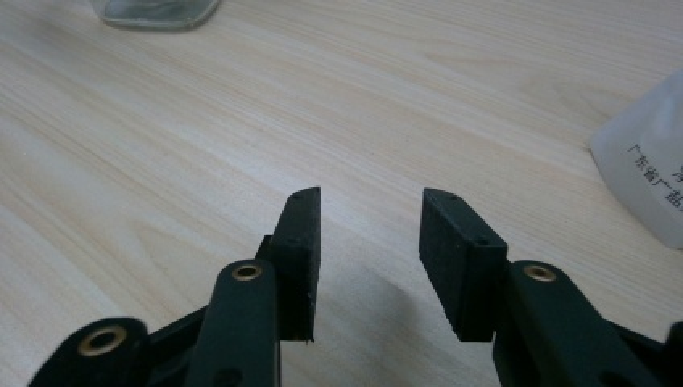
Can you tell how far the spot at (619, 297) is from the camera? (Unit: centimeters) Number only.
12.1

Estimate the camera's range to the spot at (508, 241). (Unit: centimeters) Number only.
13.3

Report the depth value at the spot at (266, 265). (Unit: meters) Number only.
0.070

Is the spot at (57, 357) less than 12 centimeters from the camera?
Yep.

